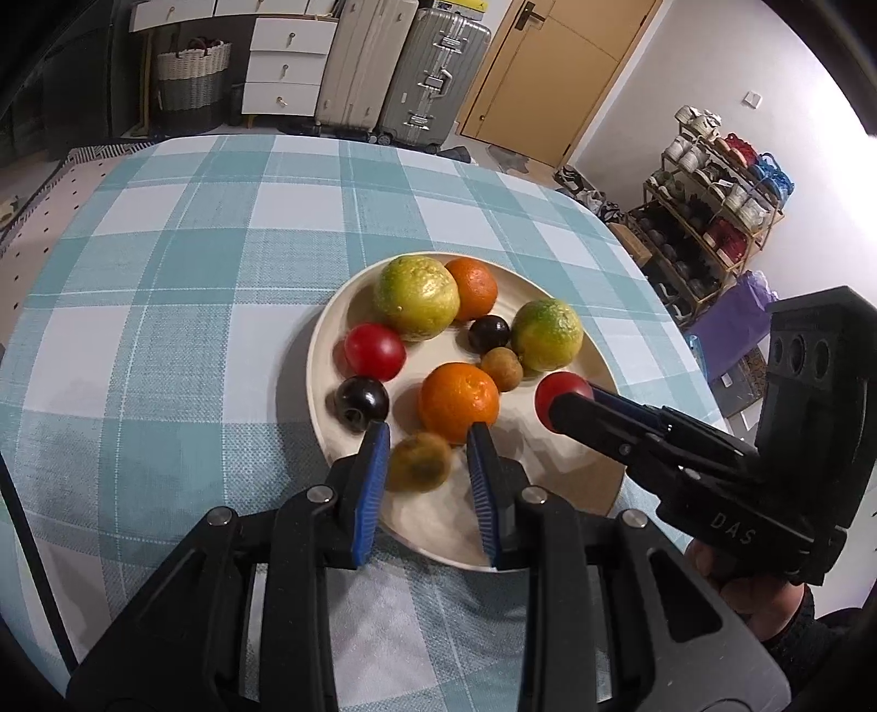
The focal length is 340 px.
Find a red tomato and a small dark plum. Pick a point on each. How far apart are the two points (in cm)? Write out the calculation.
Red tomato: at (372, 347), depth: about 16.0 cm
Small dark plum: at (360, 398), depth: about 14.6 cm
Difference in the image plane: about 2.3 cm
Depth difference = 16.0 - 14.6 = 1.4 cm
Distance = sqrt(difference in the image plane^2 + depth difference^2) = sqrt(2.3^2 + 1.4^2) = 2.7 cm
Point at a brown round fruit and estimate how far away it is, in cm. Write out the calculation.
Location: (500, 364)
Edge pixels: (490, 351), (517, 385)
Size in pixels = sqrt((517 - 490)^2 + (385 - 351)^2) = 43 px
True size: about 2.5 cm
Distance = focal length * true size / size in pixels = 340 * 2.5 / 43 = 19.8 cm
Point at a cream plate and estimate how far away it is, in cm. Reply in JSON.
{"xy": [437, 525], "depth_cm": 14.2}
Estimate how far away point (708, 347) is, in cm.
114.2
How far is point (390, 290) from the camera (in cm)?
16.4
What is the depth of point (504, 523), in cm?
7.5
